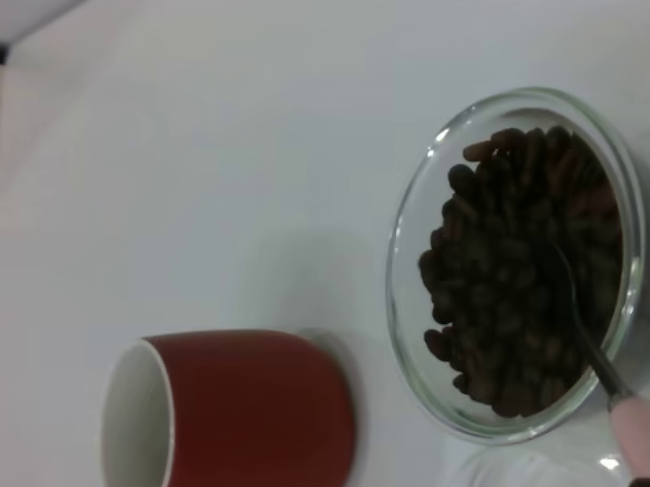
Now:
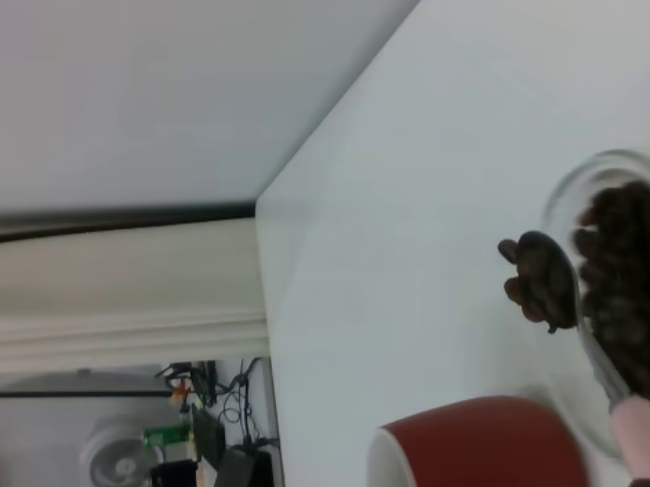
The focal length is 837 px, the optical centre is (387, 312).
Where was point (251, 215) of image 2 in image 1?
[0, 62]
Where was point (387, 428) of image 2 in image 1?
[150, 341]
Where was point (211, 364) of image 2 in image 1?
out of view
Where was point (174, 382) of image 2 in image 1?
out of view
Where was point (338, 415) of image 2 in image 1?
[62, 314]
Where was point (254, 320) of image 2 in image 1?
out of view
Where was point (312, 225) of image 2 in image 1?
[80, 93]
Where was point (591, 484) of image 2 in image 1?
[357, 442]
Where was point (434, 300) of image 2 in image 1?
[218, 211]
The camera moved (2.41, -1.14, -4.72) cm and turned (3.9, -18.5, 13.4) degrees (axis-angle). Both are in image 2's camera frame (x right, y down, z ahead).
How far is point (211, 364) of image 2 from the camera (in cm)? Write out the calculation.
In image 1: out of view, so can't triangulate
Estimated depth ~ 198.8 cm
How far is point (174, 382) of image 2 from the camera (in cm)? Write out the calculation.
In image 1: out of view, so can't triangulate
Estimated depth ~ 241.5 cm
